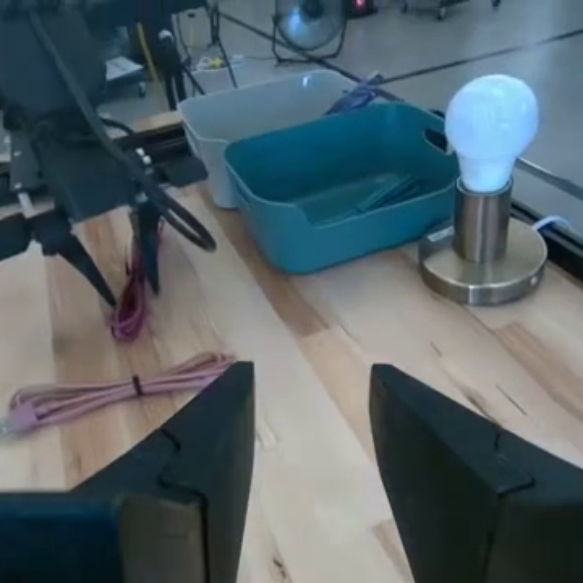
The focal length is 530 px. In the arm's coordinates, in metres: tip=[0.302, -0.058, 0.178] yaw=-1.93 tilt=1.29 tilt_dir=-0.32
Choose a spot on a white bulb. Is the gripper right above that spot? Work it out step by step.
White bulb: pixel (494, 106)
Where the gripper would land: below the picture
Offset right in the picture ≈ 0.132 m
Offset up in the picture ≈ 0.264 m
Picture right, in the arm's axes = (cos(yaw), sin(yaw)) = (cos(-1.93), sin(-1.93)) = (-0.352, -0.936)
Picture up, in the arm's axes = (-sin(yaw), cos(yaw)) = (0.936, -0.352)
Move = offset right × picture right + offset up × picture up = 0.132 × (-0.352, -0.936) + 0.264 × (0.936, -0.352) = (0.201, -0.216) m
Goal = tip + move = (0.302, -0.058) + (0.201, -0.216) = (0.503, -0.274) m
Distance to move = √(0.201² + (-0.216)²) = 0.295 m
Lined up (within 0.02 m)? 0.295 ≥ 0.02, so no
